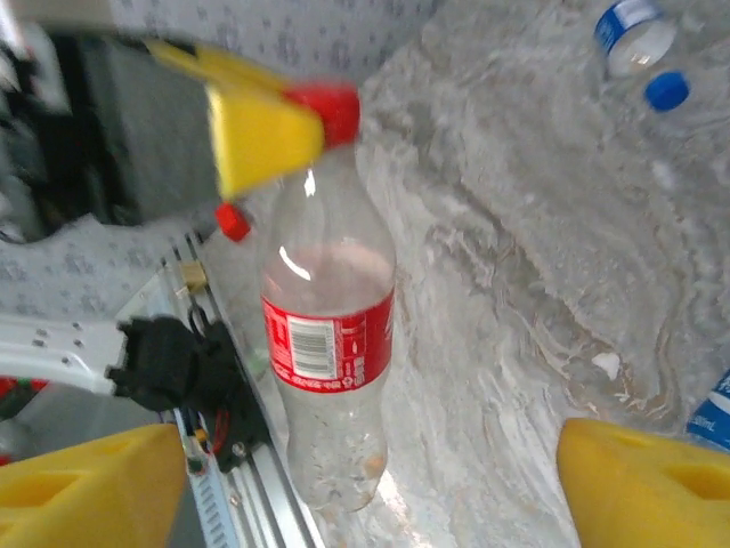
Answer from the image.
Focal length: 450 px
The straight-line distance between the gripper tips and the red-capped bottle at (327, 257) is 10.1 cm.
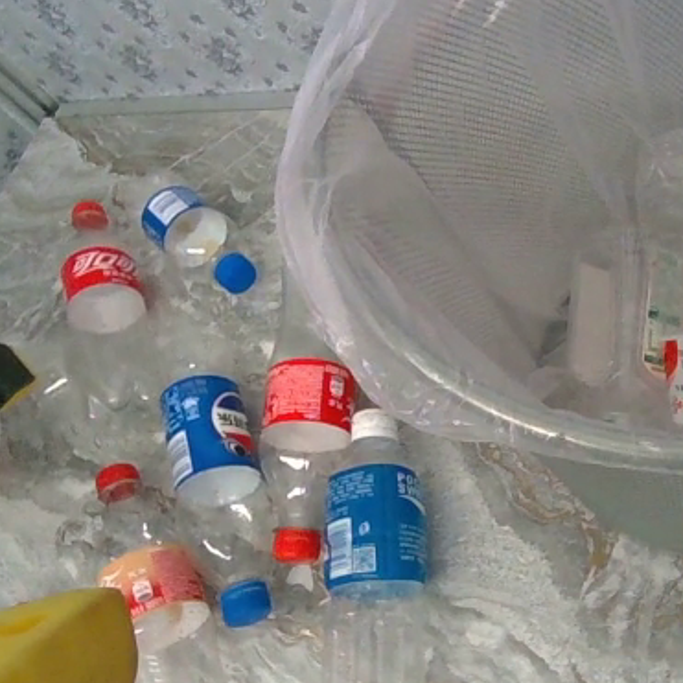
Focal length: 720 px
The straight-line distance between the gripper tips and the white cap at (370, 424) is 37.5 cm.
